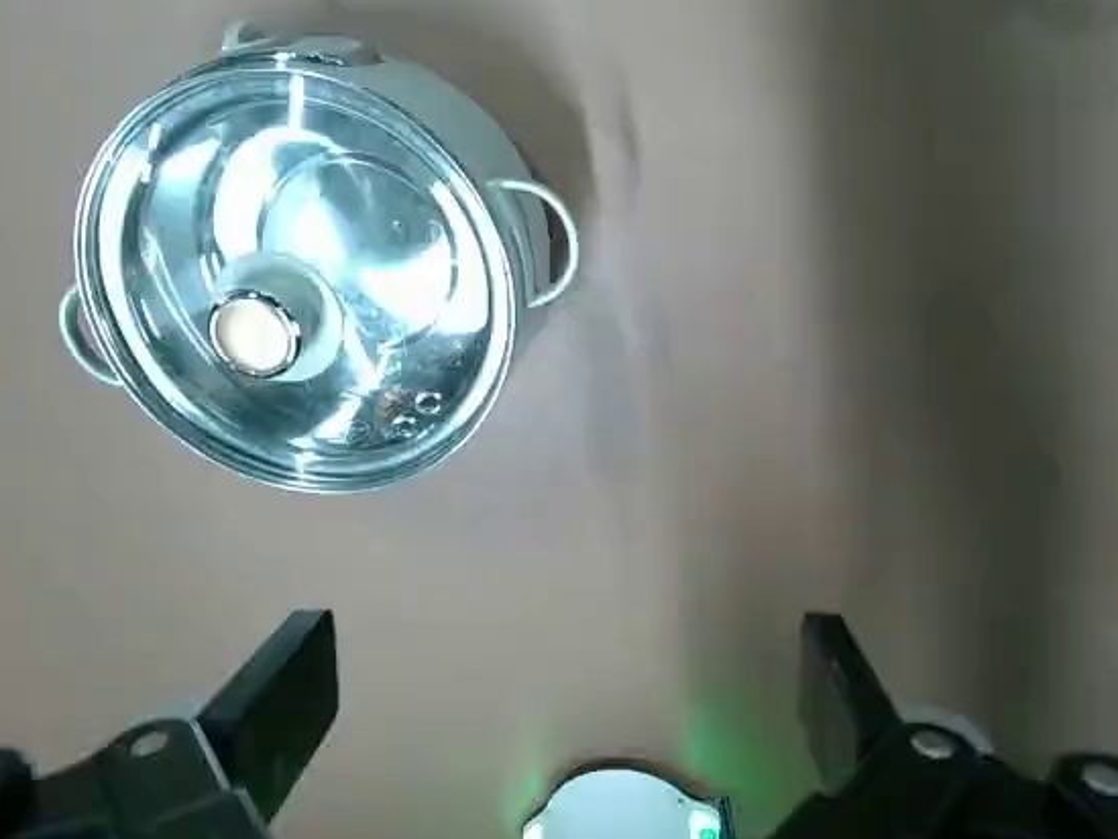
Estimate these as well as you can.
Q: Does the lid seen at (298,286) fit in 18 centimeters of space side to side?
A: No
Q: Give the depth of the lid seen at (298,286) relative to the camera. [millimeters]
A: Approximately 394 millimeters
